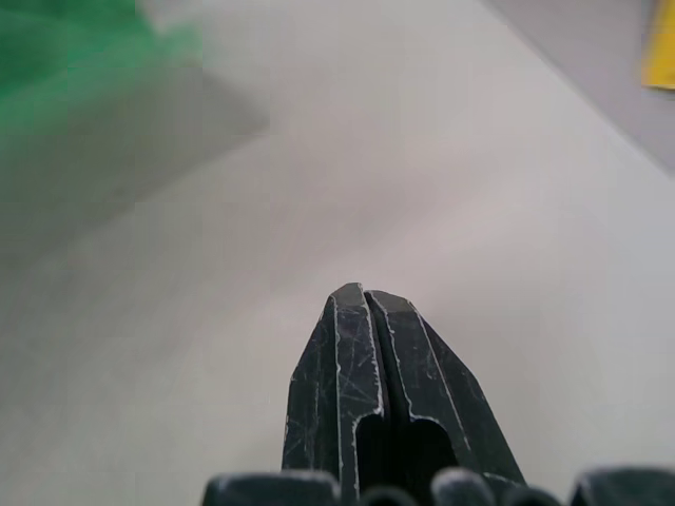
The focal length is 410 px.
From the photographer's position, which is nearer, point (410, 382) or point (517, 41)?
point (410, 382)

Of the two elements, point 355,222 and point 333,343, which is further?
point 355,222

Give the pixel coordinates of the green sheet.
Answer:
[63, 54]

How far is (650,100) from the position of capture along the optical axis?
20.2cm

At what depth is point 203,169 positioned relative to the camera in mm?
154

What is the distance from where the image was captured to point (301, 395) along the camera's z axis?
0.064 m

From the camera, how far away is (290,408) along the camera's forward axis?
64 millimetres

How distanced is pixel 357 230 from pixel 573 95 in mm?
133

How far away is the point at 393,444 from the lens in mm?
60

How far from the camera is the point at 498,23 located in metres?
0.204

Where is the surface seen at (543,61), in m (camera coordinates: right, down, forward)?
(0.101, -0.092, 0.200)

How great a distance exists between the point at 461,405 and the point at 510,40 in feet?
0.657

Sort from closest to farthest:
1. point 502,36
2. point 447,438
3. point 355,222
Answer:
point 447,438, point 355,222, point 502,36

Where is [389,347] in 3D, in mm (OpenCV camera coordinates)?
(9, 16, 69)

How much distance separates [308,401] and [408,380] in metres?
0.016

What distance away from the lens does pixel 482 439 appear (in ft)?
0.190

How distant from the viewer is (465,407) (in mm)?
61
